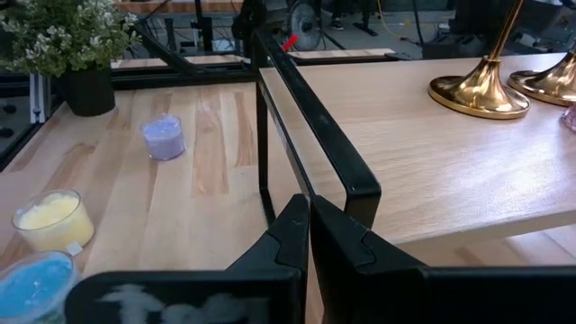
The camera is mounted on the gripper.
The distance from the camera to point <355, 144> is 16.4 centimeters.
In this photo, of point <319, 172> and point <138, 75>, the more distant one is point <138, 75>.
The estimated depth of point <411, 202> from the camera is 12.7 centimeters.
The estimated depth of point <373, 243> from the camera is 7.0 centimeters.
